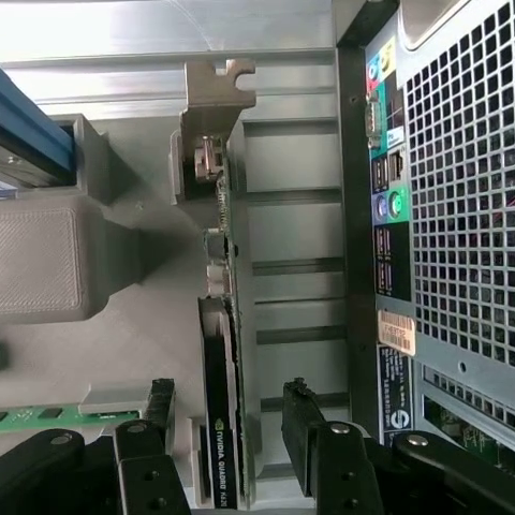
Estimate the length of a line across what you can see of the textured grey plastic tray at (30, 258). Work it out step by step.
Physical size ≈ 2.9 cm
Edges: (50, 196), (59, 322)
Apparent size = √((59 − 50)² + (322 − 196)²) = 126 px
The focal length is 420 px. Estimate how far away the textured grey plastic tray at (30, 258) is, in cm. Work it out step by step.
Distance = focal length × physical size ÷ apparent size = 420 × 2.9 ÷ 126 = 9.7 cm
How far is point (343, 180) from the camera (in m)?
0.225
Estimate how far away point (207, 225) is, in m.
0.237
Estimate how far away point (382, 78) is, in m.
0.206
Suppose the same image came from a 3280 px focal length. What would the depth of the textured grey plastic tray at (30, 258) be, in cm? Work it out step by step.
Distance = focal length × physical size ÷ apparent size = 3280 × 2.9 ÷ 126 = 75.5 cm
